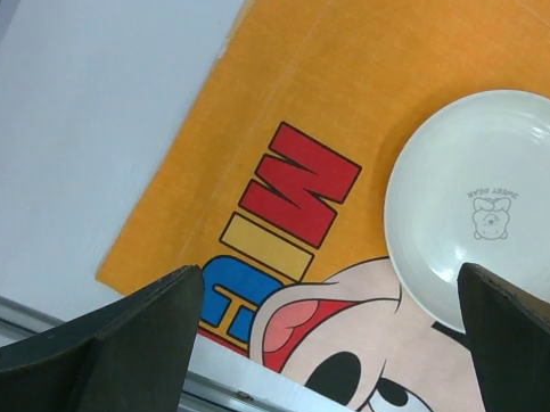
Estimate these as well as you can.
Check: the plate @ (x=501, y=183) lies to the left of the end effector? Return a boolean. false
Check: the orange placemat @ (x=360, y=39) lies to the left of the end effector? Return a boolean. false
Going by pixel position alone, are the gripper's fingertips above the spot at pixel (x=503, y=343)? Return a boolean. true
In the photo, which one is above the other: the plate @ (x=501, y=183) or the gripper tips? the plate @ (x=501, y=183)
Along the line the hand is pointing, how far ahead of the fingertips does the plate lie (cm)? 18.3 centimetres
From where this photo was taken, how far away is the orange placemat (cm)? 35.4 centimetres
